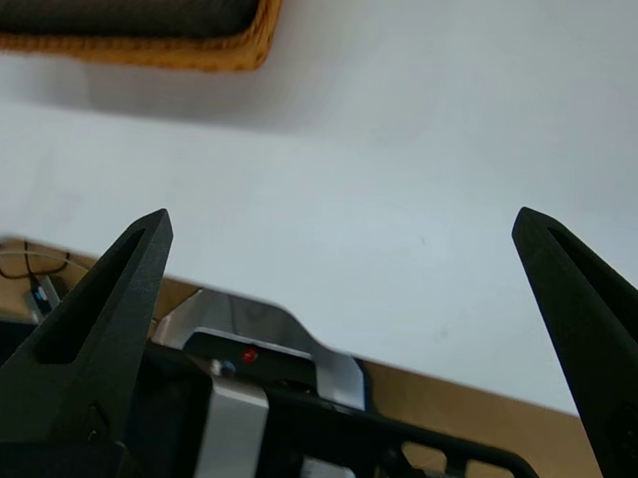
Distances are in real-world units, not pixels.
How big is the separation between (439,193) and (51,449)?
0.367 meters

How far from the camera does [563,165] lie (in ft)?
1.237

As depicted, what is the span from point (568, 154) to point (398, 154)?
13.8 centimetres

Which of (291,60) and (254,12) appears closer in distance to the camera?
(254,12)

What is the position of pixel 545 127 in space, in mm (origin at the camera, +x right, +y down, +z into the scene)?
(190, -94, 385)

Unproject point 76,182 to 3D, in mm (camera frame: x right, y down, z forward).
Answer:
(-260, -60, 469)

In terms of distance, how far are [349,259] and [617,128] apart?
0.796 ft

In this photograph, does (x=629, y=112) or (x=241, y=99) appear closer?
(x=629, y=112)

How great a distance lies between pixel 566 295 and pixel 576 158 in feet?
1.075

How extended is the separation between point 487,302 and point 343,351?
123mm

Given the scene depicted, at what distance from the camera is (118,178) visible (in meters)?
0.460

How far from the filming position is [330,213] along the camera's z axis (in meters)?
0.407

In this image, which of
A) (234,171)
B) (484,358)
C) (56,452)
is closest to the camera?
(56,452)

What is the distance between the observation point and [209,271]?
42.0cm

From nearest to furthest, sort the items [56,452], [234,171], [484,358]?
[56,452] < [484,358] < [234,171]

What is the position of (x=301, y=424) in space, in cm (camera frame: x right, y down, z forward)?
(-1.5, 15.5, 37.5)

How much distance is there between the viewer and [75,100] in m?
0.491

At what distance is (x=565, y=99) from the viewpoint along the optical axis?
0.386 meters

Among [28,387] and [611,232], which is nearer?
[28,387]

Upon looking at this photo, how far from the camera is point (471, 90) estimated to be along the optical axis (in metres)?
0.404

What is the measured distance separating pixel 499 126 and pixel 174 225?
1.021ft

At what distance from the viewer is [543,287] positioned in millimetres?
109

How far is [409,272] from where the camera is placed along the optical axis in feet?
1.258
